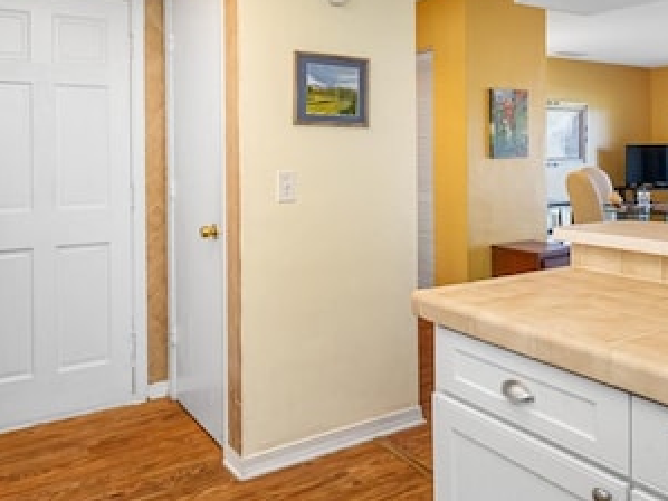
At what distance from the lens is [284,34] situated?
2405mm

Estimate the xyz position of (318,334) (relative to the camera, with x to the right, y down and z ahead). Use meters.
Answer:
(-0.08, 0.34, 2.68)

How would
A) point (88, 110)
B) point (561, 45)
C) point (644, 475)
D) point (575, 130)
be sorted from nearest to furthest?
point (644, 475) < point (88, 110) < point (561, 45) < point (575, 130)

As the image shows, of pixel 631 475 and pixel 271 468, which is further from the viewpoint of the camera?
pixel 271 468

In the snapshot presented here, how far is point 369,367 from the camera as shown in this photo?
9.34ft

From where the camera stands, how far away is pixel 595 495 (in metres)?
1.16

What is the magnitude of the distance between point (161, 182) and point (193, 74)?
0.67 meters

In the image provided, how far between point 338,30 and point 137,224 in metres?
1.45

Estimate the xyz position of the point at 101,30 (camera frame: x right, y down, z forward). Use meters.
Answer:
(-1.18, -1.12, 2.86)

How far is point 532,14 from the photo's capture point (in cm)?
394

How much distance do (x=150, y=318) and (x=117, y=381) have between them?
1.13ft

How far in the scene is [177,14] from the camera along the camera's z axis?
286 centimetres

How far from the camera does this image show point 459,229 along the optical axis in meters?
3.89

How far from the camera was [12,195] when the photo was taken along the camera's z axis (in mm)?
2755

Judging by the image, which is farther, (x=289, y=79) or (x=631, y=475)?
(x=289, y=79)

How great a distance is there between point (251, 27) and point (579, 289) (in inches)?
61.5

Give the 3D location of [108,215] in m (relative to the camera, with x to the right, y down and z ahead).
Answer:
(-1.16, -0.19, 3.02)

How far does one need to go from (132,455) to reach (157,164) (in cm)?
140

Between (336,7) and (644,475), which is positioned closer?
(644,475)

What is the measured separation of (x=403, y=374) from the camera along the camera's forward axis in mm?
2959

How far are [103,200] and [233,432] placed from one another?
131 centimetres

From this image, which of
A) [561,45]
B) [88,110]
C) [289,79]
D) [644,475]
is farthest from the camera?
[561,45]

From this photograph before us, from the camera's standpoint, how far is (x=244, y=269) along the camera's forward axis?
245 centimetres
